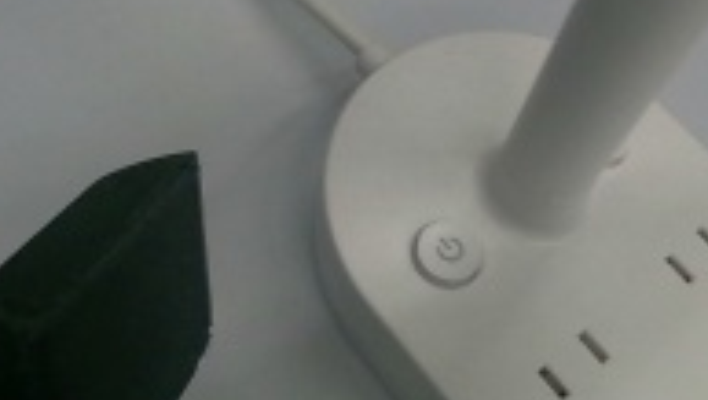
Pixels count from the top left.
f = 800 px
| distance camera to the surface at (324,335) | 200 millimeters |
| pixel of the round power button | (445,255) |
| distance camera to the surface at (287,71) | 235 millimeters |
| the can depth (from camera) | Can't see any can |
